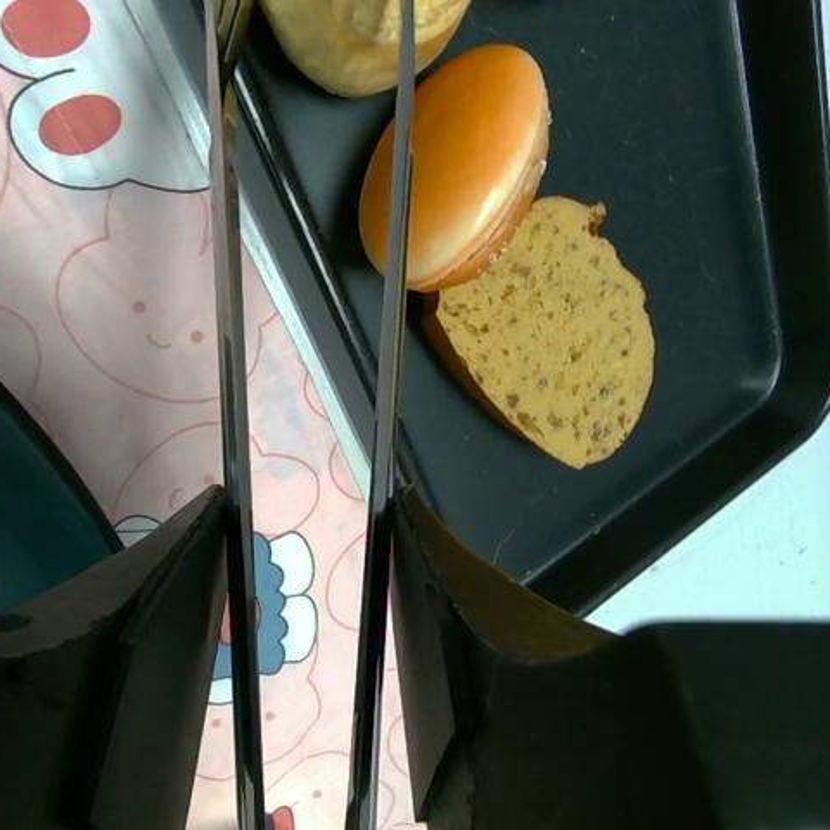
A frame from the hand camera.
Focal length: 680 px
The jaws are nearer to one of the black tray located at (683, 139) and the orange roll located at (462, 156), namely the orange roll.
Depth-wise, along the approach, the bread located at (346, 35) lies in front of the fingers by 12.0 centimeters.
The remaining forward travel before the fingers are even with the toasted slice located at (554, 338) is 10.6 centimeters.
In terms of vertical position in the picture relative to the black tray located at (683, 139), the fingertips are further down.
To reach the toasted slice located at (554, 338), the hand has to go right.
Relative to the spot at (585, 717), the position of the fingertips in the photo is higher.
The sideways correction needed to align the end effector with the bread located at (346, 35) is 0.8 centimeters right.
